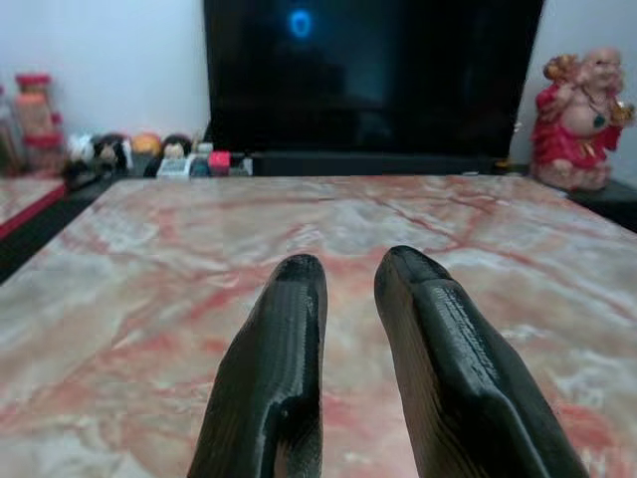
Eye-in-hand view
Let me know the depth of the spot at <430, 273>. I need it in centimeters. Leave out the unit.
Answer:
8
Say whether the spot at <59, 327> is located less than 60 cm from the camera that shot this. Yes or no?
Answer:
yes
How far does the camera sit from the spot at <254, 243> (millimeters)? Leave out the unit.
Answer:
551
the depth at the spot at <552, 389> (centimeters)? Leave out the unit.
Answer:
32
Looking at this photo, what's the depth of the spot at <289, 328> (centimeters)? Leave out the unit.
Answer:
7
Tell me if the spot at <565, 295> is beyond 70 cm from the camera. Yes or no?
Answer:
no
